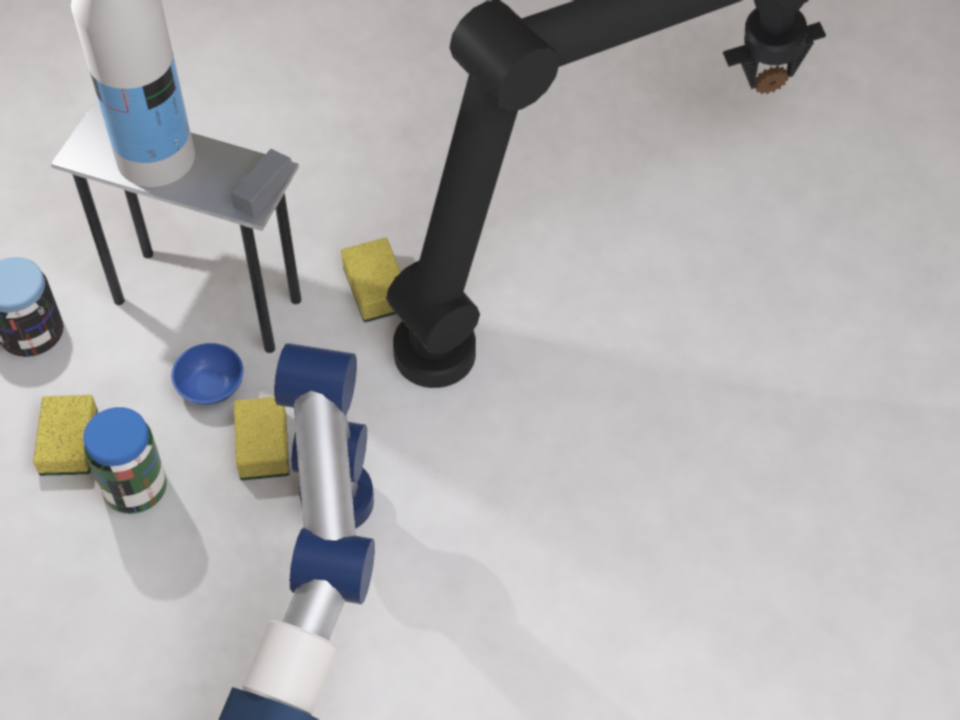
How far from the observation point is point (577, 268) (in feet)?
6.554

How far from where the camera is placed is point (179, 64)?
219.7cm

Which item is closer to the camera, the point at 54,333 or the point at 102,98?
the point at 102,98

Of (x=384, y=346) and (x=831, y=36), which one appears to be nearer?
(x=384, y=346)

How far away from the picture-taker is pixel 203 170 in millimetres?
1747

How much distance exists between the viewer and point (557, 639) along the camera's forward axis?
1.713 m

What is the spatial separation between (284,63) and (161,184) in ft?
1.713

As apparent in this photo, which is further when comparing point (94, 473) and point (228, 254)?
point (228, 254)

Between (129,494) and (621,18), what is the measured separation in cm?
75.0

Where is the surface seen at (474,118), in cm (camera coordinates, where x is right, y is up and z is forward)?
(-0.6, 24.7, 160.4)

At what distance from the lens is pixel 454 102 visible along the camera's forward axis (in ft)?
7.078

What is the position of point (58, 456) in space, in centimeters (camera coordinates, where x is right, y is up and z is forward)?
(-48.6, -11.1, 180.5)

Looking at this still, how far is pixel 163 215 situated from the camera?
2045 mm

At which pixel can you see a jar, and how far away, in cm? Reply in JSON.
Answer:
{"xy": [124, 460], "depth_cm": 170.3}

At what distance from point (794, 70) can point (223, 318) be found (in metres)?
0.771

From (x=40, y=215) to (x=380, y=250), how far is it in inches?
18.06

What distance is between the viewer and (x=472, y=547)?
1.776 m

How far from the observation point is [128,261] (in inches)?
78.83
